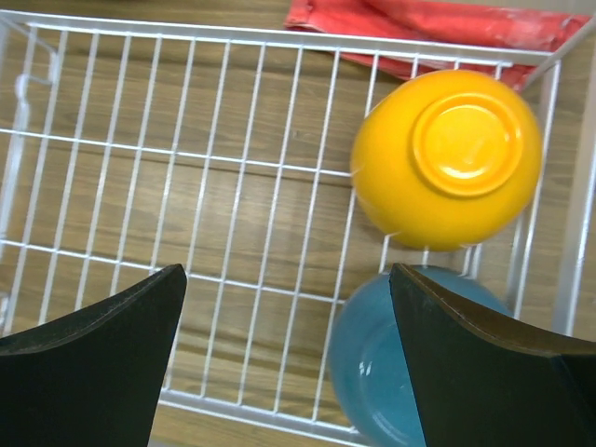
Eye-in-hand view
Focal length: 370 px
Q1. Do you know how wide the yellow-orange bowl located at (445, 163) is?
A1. Edge to edge, the yellow-orange bowl located at (445, 163) spans 10.2 cm.

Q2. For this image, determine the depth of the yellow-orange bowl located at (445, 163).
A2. From the lens, the yellow-orange bowl located at (445, 163) is about 17.9 cm away.

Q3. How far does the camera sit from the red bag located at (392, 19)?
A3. The depth of the red bag located at (392, 19) is 25.7 cm.

